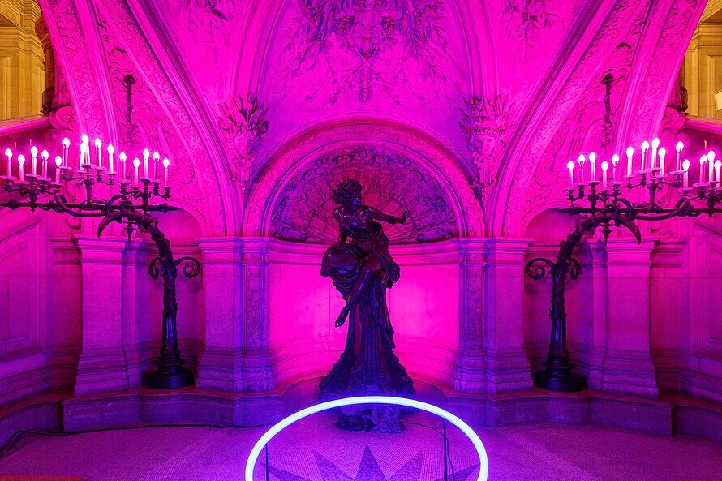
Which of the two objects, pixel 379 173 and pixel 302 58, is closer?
pixel 302 58

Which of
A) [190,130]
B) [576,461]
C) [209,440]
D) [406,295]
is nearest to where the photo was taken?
[576,461]

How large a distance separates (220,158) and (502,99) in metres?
4.02

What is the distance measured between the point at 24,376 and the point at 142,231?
2.36 m

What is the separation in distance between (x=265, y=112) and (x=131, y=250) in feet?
9.25

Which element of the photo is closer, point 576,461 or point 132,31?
point 576,461

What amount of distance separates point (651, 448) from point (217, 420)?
5495mm

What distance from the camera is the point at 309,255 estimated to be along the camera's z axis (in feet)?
24.3

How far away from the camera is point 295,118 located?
248 inches

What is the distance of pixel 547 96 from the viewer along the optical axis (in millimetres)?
5566

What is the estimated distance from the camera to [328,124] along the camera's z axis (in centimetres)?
637

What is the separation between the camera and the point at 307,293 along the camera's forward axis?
7.37 m

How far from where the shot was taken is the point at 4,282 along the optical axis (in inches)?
222

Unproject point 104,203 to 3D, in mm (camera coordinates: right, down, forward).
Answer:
(-2674, -381, 4631)

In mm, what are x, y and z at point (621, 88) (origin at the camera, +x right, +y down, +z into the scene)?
(3502, -2045, 5553)

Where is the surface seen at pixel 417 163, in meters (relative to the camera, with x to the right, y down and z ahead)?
(0.86, -1.15, 6.36)

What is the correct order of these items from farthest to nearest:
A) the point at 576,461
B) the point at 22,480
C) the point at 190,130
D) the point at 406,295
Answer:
the point at 406,295
the point at 190,130
the point at 576,461
the point at 22,480

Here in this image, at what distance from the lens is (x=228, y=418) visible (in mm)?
5733

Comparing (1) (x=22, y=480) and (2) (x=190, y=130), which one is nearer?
(1) (x=22, y=480)

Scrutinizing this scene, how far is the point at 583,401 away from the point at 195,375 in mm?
5661

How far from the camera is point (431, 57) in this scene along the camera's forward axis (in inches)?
228

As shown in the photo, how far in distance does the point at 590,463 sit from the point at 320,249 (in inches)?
198

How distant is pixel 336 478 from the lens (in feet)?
13.5
